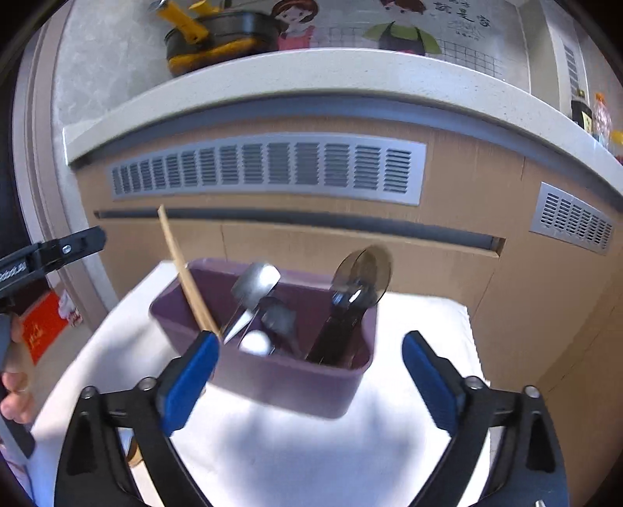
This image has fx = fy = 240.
the white cloth seen at (272, 460) to the grey vent grille seen at (269, 167) straight line	320 mm
front-most of the grey vent grille seen at (269, 167), the purple utensil holder seen at (295, 385)	the purple utensil holder
the white-tipped utensil seen at (255, 343) grip opening	22 mm
closest to lens, the white cloth seen at (272, 460) or the wooden chopstick seen at (182, 268)	the white cloth
foreground pick, the pizza cutter seen at (364, 273) vs the metal spoon seen at (256, 286)	the pizza cutter
